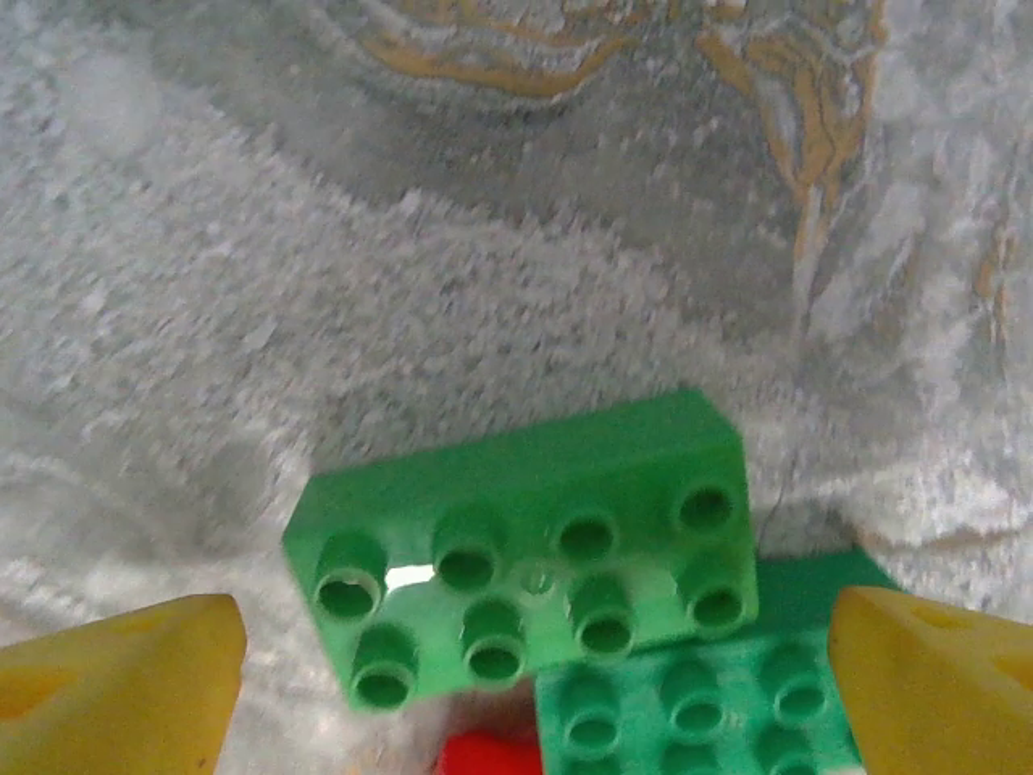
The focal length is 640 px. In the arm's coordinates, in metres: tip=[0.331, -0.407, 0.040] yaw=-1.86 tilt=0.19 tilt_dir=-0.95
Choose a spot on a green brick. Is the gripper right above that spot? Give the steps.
Green brick: at (533, 557)
Spot straight below the gripper: (533, 626)
Error right in the image ≈ -0.001 m
Error up in the image ≈ 0.013 m
Image right, in the arm's axes = (cos(yaw), sin(yaw)) = (cos(-1.86), sin(-1.86)) = (-0.285, -0.958)
Image up, in the arm's axes = (-sin(yaw), cos(yaw)) = (0.958, -0.285)
Move = error right · image right + error up · image up = -0.001 · (-0.285, -0.958) + 0.013 · (0.958, -0.285) = (0.013, -0.003) m
Target = tip + move = (0.331, -0.407) + (0.013, -0.003) = (0.344, -0.410) m
Length of the move = √(0.013² + (-0.003)²) = 0.013 m
Lined up (within 0.02 m)? 0.013 < 0.02, so yes
